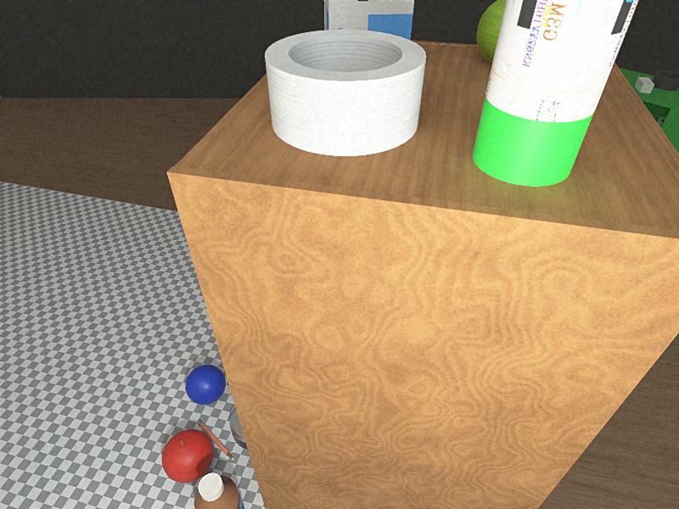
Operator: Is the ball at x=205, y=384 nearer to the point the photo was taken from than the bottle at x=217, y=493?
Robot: No.
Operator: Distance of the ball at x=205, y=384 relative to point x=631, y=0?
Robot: roughly 74.9 cm
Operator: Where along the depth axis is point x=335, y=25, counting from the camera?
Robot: The depth is 37.4 cm.
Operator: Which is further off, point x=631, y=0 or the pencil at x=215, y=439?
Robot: Farther: the pencil at x=215, y=439
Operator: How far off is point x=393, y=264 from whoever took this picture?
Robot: Depth: 27.9 cm.
